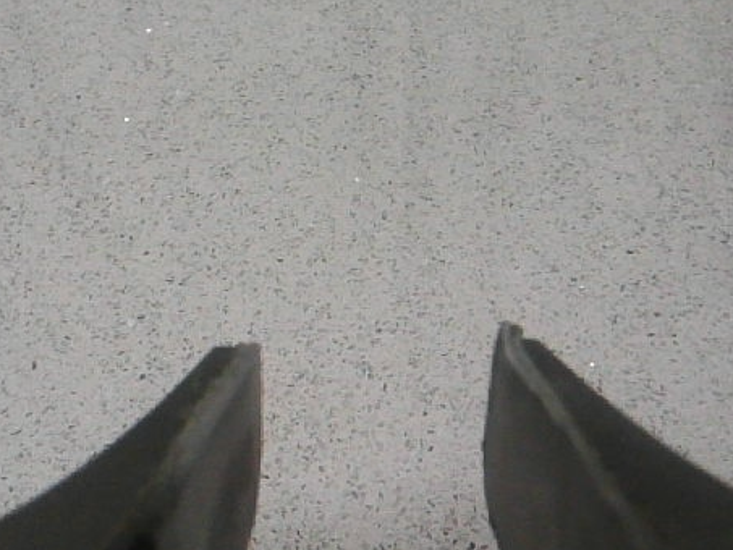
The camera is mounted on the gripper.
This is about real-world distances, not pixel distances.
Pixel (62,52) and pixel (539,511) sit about 451 mm from each other.
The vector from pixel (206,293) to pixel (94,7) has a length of 234 mm.
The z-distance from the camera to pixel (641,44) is 451 mm.
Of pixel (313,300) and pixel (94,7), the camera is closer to pixel (313,300).
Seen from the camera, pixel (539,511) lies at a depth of 98 mm.
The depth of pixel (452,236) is 382 mm.
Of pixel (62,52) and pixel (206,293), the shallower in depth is pixel (206,293).
